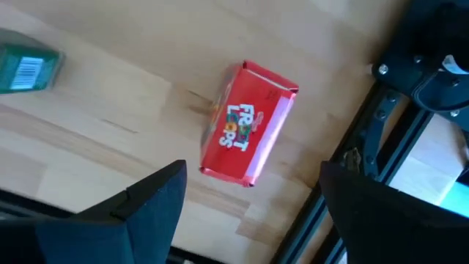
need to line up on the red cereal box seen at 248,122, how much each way Left by 0.2 centimetres, up by 0.9 centimetres.
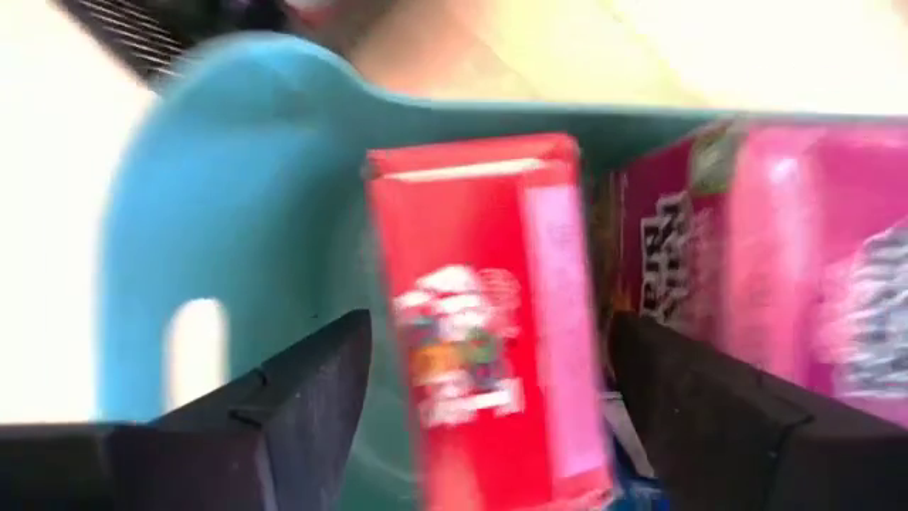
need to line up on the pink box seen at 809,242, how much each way Right by 5.5 centimetres, up by 2.8 centimetres.
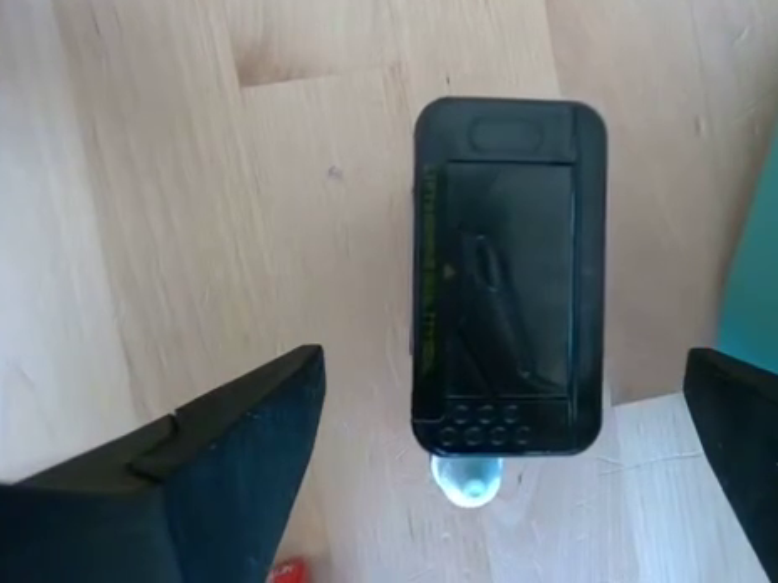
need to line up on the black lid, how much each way Left by 0.3 centimetres, up by 2.8 centimetres.
